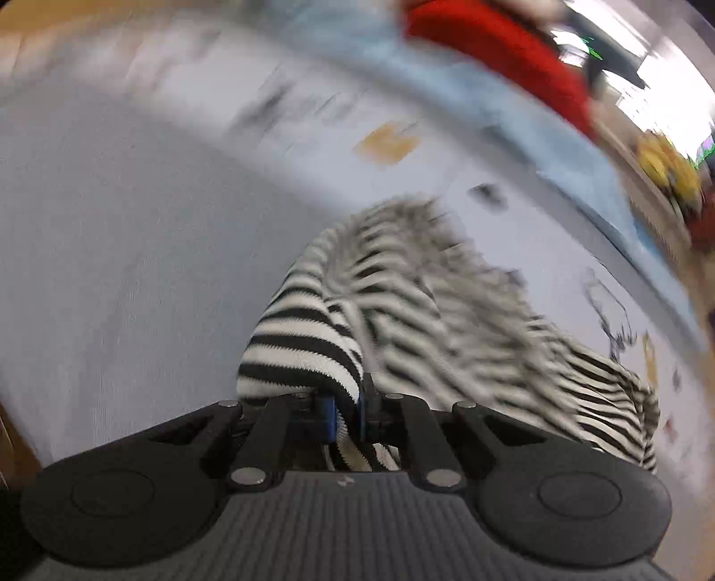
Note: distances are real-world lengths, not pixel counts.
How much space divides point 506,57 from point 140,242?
2.601ft

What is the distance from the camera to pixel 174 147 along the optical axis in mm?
331

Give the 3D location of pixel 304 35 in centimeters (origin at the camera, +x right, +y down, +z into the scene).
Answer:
(-10.9, -66.4, 63.3)

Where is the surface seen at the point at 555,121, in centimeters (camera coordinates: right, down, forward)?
(47.8, -41.1, 57.5)

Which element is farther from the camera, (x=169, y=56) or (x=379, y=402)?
(x=169, y=56)

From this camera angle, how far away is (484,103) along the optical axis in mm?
604

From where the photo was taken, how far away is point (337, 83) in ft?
1.77

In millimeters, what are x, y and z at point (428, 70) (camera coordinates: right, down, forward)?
(193, -548, 641)

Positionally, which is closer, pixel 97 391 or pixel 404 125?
pixel 97 391

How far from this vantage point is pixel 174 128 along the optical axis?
34.8cm

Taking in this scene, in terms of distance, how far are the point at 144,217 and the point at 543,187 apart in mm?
721

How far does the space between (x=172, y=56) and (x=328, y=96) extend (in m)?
0.34

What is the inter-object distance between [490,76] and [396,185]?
49.6 cm

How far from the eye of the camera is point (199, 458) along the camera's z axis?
6.2 cm

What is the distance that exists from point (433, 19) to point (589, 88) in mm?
513

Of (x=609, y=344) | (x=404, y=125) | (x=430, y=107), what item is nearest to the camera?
(x=609, y=344)

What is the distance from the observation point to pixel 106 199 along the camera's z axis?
266mm

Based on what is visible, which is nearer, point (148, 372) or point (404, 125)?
point (148, 372)

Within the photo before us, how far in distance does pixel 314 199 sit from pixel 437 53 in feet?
2.00

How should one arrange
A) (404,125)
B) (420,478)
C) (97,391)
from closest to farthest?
(420,478) < (97,391) < (404,125)

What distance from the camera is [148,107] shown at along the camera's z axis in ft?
1.17

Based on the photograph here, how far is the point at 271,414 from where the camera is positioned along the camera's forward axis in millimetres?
88

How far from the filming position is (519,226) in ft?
1.54
